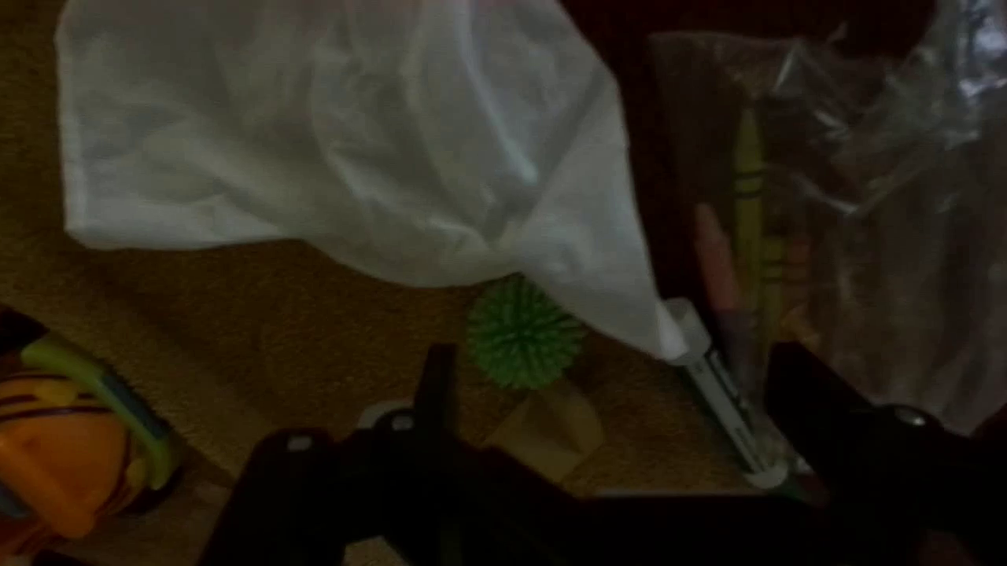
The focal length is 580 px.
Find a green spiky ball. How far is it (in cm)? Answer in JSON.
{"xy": [525, 336], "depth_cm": 18.4}
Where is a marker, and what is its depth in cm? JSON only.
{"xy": [701, 362], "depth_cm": 19.9}
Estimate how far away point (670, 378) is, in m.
0.21
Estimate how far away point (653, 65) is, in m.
0.17
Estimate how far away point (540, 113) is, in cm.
14.2
